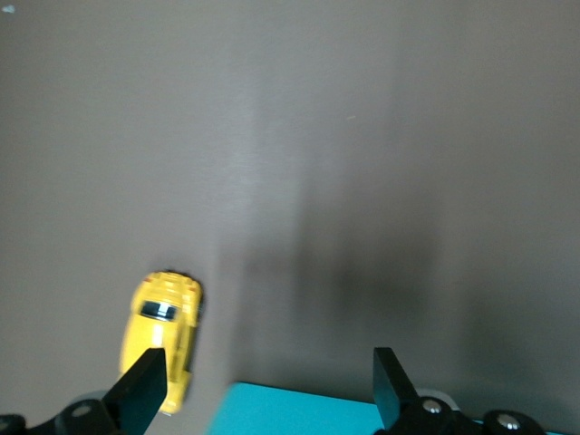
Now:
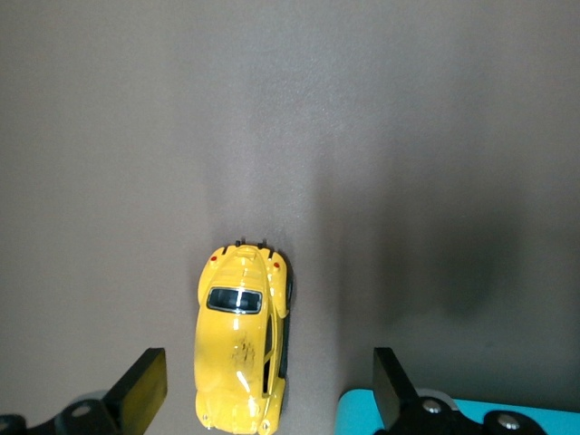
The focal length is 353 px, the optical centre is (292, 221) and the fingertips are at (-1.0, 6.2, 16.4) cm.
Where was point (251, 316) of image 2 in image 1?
[169, 323]
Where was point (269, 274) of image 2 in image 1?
[187, 295]
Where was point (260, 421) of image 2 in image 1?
[167, 399]
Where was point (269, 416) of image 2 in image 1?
[175, 396]
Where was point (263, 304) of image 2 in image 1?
[179, 315]
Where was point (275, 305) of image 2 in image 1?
[188, 318]
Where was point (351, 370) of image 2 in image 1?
[239, 369]
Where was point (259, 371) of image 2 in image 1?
[171, 361]
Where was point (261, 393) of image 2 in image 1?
[170, 378]
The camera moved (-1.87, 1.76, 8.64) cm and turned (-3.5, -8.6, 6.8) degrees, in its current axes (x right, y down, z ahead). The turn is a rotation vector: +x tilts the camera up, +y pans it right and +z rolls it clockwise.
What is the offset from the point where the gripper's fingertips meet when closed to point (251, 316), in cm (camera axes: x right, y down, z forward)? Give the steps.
Same point in image 1: (169, 323)
Lens distortion: small, but the parallax is too slight for a reliable depth
Estimated depth ≈ 16.7 cm
Right of the camera = (x - centre x) · depth / focal length = (251 - 292) · 16.7 / 353 = -1.9 cm
Down from the camera = (y - centre y) · depth / focal length = (316 - 221) · 16.7 / 353 = 4.5 cm
Offset = (right, down, depth) - fingertips = (-1.9, 4.5, 16.7) - (-1.0, 6.2, 16.4) = (-0.9, -1.7, 0.3) cm
Between the fingers? maybe
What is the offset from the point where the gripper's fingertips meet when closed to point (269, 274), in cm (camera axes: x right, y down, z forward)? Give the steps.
Same point in image 1: (187, 295)
Lens distortion: small
Without the rotation = (187, 295) rotated by (3.5, 8.6, -6.8) degrees = (251, 279)
Shift in x = 251 - 269 = -18 px
Pixels from centre = 251 - 292 = -41 px
Depth = (focal length · move right - pixels from centre · move ahead) / shift = (353 · (-1.87) - (-41) · 8.64) / (-18) = (-660.11 - (-354.24)) / (-18) = -305.87 / (-18) = 17.0 cm
Right of the camera = (x - centre x) · depth / focal length = (269 - 292) · 17.0 / 353 = -1.1 cm
Down from the camera = (y - centre y) · depth / focal length = (274 - 221) · 17.0 / 353 = 2.6 cm
Offset = (right, down, depth) - fingertips = (-1.1, 2.6, 17.0) - (-1.0, 6.2, 16.4) = (-0.1, -3.6, 0.6) cm
Between the fingers? no
